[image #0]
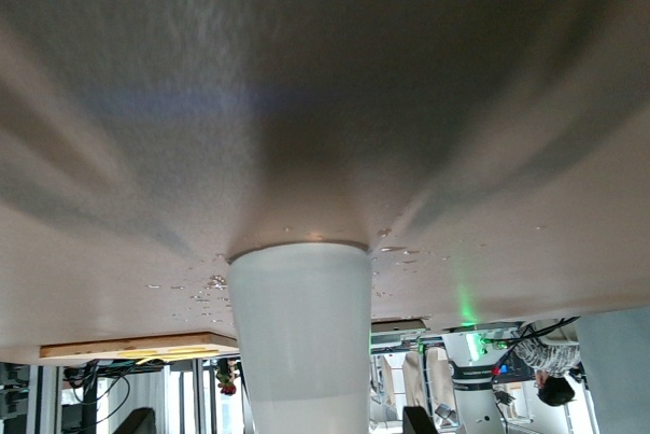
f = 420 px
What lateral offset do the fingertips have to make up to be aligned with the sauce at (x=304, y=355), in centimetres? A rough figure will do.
1 cm to the right

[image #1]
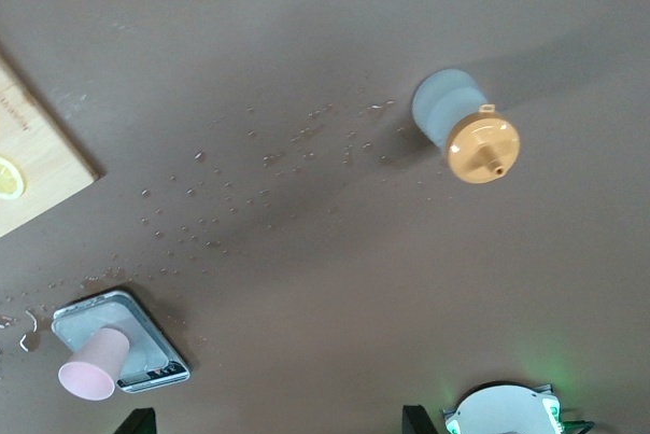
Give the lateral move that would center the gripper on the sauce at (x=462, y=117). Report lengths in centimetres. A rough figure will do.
14 cm to the right

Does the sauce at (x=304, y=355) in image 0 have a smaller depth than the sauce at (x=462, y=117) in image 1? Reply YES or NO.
YES

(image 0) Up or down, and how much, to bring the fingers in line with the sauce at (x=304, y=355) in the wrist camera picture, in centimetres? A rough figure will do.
2 cm up

